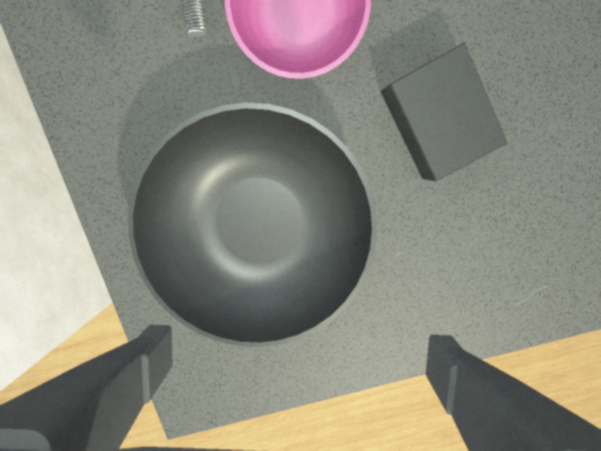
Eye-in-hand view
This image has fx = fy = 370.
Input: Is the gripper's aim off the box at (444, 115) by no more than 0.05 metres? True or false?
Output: false
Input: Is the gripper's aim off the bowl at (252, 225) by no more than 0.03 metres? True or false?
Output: false
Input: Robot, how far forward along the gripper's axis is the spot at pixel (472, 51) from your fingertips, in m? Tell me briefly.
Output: Approximately 0.141 metres.
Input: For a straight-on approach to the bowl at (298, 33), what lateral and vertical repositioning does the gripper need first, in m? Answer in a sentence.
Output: Move the gripper 0.003 metres to the left and 0.143 metres up.
